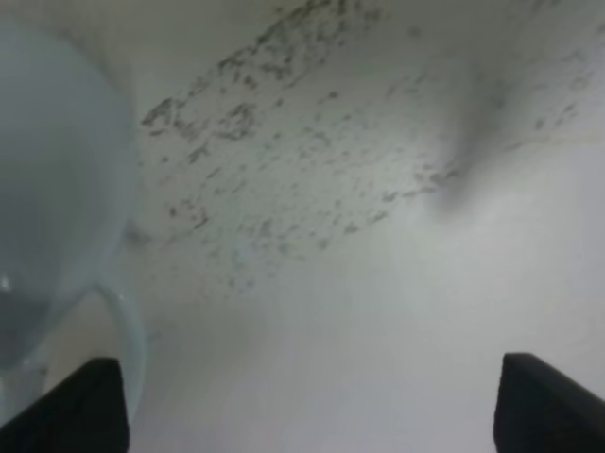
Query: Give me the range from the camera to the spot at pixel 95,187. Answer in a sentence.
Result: The camera sees the spot at pixel 95,187 at a depth of 16.4 cm.
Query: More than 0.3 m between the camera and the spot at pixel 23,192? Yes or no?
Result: No.
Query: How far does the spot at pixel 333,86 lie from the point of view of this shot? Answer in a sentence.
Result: The spot at pixel 333,86 sits 14.4 cm from the camera.
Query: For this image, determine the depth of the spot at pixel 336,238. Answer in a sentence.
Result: The z-distance from the camera to the spot at pixel 336,238 is 16.6 cm.
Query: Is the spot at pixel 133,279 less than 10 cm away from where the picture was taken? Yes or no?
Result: No.
